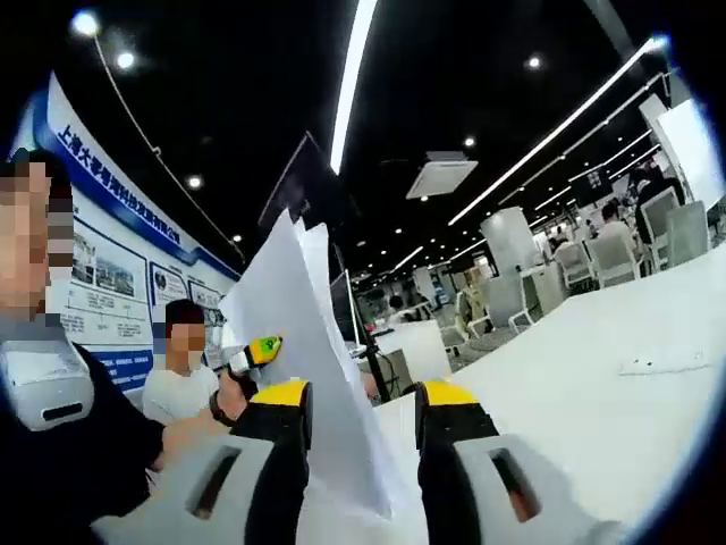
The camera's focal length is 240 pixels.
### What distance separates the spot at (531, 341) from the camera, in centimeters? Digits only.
55.2

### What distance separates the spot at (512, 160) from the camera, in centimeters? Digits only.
340.3

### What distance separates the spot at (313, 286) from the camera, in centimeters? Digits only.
21.2

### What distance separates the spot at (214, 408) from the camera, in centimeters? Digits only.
29.4

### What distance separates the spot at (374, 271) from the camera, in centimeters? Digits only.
532.7

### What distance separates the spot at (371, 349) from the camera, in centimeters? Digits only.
83.2

